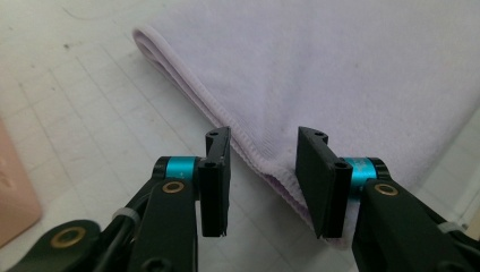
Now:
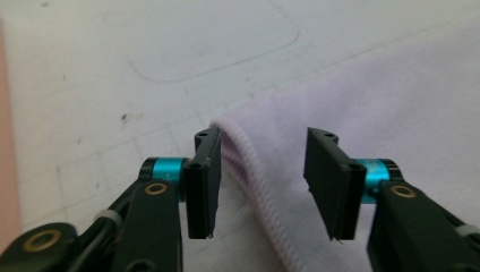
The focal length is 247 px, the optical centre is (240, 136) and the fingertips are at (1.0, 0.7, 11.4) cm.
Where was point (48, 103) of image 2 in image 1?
[1, 46]
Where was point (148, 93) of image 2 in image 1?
[84, 28]
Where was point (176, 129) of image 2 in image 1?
[110, 47]
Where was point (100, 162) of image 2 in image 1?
[53, 76]
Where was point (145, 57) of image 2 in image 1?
[77, 4]
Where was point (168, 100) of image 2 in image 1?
[100, 30]
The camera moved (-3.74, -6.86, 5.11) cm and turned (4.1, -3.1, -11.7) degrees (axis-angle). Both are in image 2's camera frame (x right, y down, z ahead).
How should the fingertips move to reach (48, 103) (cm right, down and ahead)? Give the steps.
In image 1: (1, 46)
Lens distortion: small
With the camera's turn undone = (1, 46) rotated by (-4.1, 3.1, 11.7) degrees = (51, 28)
Disparity in y = 28 − 103 = -75 px
Pixels from centre = 28 − 136 = -108 px
Depth = (focal length × move down − pixels from centre × move ahead) / disparity = (247 × (-6.86) − (-108) × 5.11) / (-75) = (-1694.42 − (-551.88)) / (-75) = -1142.54 / (-75) = 15.2 cm
Right of the camera ≈ -12.0 cm
Down from the camera ≈ -2.0 cm
Offset = (right, down, depth) − fingertips = (-12.0, -2.0, 15.2) − (1.0, 0.7, 11.4) = (-13.0, -2.7, 3.8) cm
Between the fingers? no
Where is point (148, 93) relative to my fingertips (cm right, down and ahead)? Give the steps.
In image 1: (84, 28)
Lens distortion: small
With the camera's turn undone = (84, 28) rotated by (-4.1, 3.1, 11.7) degrees = (128, 25)
Disparity in y = 25 − 93 = -68 px
Pixels from centre = 25 − 136 = -111 px
Depth = (focal length × move down − pixels from centre × move ahead) / disparity = (247 × (-6.86) − (-111) × 5.11) / (-68) = (-1694.42 − (-567.21)) / (-68) = -1127.21 / (-68) = 16.6 cm
Right of the camera = (x − centre x) × depth / focal length = (148 − 240) × 16.6 / 247 = -6.2 cm
Down from the camera = (y − centre y) × depth / focal length = (93 − 136) × 16.6 / 247 = -2.9 cm
Offset = (right, down, depth) − fingertips = (-6.2, -2.9, 16.6) − (1.0, 0.7, 11.4) = (-7.2, -3.6, 5.2) cm
Between the fingers? no
